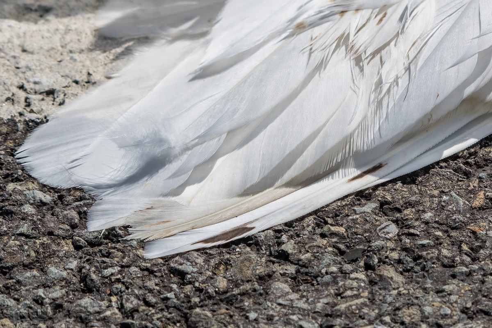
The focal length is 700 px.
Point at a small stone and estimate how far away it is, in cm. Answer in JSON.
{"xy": [87, 306], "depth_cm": 20.2}
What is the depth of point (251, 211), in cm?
22.7
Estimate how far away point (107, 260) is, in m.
0.216
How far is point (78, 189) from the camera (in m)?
0.236
